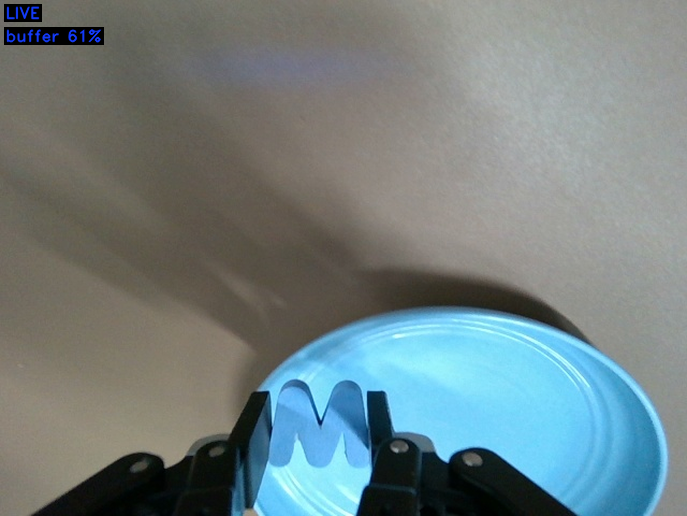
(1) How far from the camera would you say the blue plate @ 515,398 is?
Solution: around 195 mm
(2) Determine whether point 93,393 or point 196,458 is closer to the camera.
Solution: point 196,458
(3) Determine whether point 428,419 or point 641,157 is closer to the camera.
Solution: point 641,157
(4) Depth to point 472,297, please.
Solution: around 181 mm
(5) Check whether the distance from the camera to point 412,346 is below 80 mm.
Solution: no
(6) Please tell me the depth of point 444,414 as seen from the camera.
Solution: around 204 mm
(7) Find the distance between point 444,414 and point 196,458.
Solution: around 130 mm
